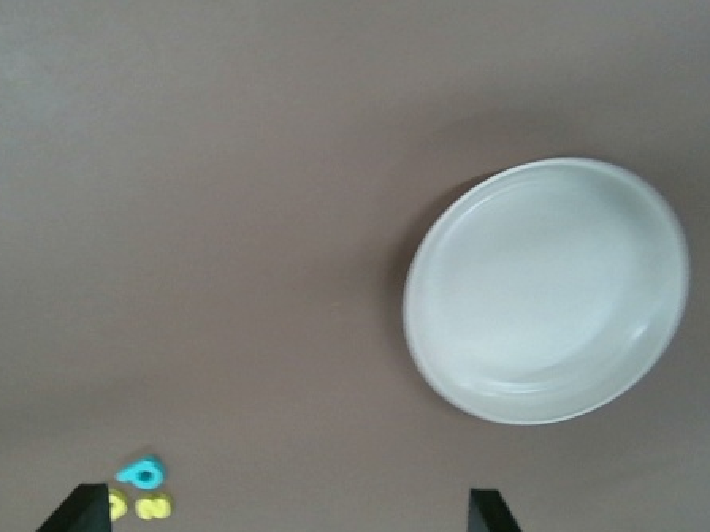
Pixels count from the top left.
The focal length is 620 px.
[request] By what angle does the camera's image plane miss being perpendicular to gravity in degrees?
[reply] 19°
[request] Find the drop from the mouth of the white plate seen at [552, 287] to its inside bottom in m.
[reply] 0.020 m
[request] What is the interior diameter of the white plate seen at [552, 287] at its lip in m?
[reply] 0.189 m
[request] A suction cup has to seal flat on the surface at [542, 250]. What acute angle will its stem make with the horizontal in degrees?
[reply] 90°
